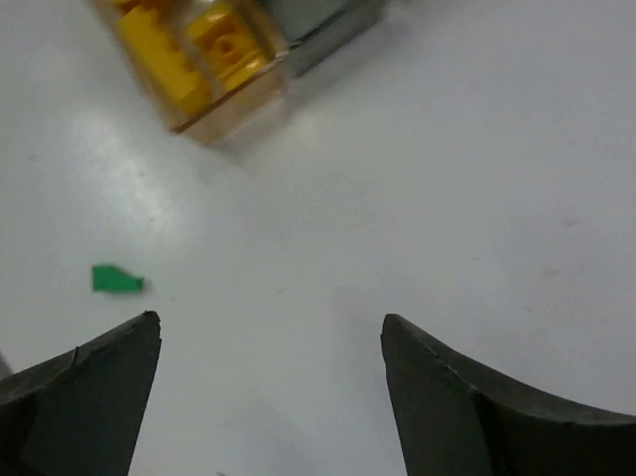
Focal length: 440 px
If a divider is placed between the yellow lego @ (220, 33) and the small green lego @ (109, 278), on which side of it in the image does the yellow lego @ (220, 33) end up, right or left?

right

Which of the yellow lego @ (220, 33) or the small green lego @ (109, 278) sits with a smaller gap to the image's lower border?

the small green lego

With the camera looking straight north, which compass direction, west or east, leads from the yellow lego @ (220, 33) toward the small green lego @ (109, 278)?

west

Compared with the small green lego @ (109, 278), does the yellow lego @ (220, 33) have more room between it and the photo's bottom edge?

yes

